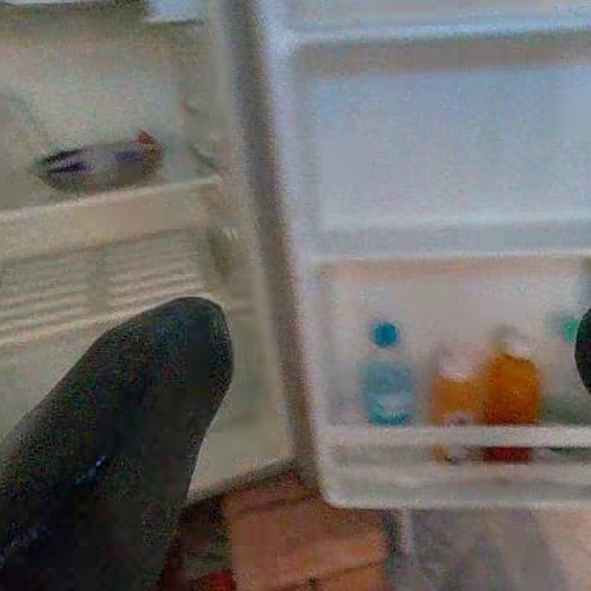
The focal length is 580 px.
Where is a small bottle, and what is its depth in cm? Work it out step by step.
Pixel: (388, 382)
Endpoints: (362, 373), (412, 373)
Size in pixels = 412 - 362 = 50 px
Actual size ≈ 5.7 cm
Depth = focal length · actual size / size in pixels = 580 · 5.7 / 50 = 66.1 cm
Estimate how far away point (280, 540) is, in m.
0.80
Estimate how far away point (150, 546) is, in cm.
7.4
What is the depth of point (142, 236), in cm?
86.9
